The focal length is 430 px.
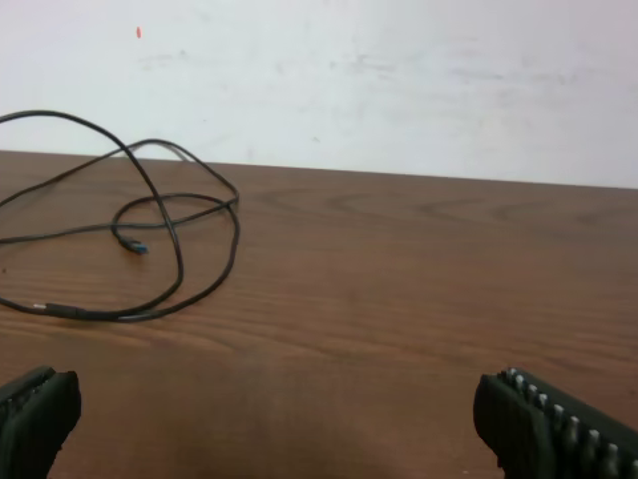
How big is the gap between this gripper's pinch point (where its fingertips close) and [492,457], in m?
0.23

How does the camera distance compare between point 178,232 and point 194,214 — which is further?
point 194,214

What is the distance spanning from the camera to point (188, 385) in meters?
0.28

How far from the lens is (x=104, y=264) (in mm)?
385

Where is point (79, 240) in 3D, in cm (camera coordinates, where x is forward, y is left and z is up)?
(41.4, 24.2, -0.1)

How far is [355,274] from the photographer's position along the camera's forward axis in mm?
411

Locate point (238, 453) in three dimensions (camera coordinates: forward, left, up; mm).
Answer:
(248, 48, -125)

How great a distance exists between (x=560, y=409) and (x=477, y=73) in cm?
56.0

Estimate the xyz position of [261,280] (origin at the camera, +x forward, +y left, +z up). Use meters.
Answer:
(0.390, 0.053, -0.037)

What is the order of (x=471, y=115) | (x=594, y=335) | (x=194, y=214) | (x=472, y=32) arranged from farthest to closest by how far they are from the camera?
(x=471, y=115) > (x=472, y=32) > (x=194, y=214) > (x=594, y=335)

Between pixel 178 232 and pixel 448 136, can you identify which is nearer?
pixel 178 232

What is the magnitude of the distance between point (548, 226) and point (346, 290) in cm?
29.3

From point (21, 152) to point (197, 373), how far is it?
0.50 metres

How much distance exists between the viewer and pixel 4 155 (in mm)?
571

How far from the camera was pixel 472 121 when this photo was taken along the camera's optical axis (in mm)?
592

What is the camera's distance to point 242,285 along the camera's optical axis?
38.1cm

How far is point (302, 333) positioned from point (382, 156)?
1.133 ft

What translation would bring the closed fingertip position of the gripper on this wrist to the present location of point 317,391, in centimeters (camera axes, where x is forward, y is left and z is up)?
(19.8, -0.7, -6.9)

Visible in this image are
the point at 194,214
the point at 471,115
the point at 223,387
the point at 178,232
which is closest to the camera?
the point at 223,387

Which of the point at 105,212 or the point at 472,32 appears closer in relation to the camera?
the point at 105,212

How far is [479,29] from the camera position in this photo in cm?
53.6

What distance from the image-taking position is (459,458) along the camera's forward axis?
264 millimetres

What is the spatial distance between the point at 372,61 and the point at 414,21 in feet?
0.21

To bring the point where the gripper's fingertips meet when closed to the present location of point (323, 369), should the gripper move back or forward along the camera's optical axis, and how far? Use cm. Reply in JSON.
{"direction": "forward", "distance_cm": 21.5}

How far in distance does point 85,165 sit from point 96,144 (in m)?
0.04

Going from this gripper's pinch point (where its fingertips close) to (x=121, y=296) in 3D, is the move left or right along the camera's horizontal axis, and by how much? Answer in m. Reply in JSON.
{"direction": "left", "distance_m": 0.158}

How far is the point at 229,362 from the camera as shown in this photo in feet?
1.00
